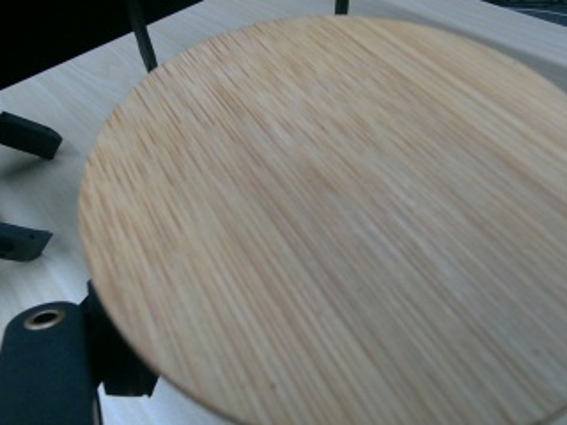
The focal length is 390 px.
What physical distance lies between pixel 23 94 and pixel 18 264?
19.2 cm

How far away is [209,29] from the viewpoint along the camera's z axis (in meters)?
0.407

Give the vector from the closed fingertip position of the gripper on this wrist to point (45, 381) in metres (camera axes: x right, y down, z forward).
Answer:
(-0.043, 0.018, -0.057)

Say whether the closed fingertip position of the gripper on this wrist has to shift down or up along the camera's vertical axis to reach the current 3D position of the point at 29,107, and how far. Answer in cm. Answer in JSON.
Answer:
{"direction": "up", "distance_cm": 9.9}

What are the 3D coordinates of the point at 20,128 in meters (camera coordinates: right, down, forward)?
(-0.186, -0.059, 0.269)

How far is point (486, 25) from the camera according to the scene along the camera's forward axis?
391mm

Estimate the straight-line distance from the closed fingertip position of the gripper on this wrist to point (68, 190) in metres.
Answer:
0.231

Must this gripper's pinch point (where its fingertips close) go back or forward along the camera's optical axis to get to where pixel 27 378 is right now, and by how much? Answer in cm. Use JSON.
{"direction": "back", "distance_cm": 5.6}

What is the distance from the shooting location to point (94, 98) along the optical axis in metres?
0.339

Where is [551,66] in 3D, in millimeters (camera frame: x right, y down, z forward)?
(241, -131, 344)

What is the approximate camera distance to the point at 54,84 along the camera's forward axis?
355 mm

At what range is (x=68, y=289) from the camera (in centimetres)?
22.5

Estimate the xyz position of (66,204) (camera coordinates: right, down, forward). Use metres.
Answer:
(-0.151, -0.006, 0.266)

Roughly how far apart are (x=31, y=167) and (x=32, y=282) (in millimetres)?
107

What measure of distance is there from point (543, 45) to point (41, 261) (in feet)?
1.509

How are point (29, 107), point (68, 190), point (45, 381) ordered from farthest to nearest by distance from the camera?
point (29, 107), point (68, 190), point (45, 381)

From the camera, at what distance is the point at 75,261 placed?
0.778 ft

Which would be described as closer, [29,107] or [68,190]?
[68,190]

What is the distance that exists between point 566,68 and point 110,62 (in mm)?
422

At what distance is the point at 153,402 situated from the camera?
18.5 cm

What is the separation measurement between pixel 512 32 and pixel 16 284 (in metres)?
0.473

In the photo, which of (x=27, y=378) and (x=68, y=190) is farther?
(x=68, y=190)

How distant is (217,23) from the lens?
1.356 feet

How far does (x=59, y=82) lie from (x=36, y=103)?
3.3cm

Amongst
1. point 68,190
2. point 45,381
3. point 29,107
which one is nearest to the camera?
point 45,381

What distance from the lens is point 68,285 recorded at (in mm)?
226
